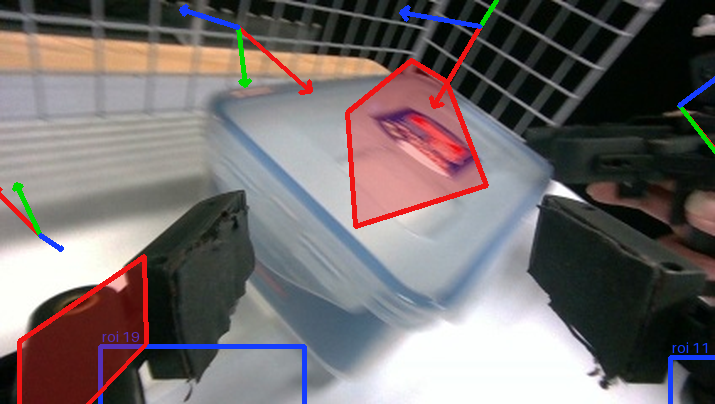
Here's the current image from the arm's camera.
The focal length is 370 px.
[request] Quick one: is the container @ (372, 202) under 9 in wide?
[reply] Yes
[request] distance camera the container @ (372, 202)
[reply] Around 5.4 in
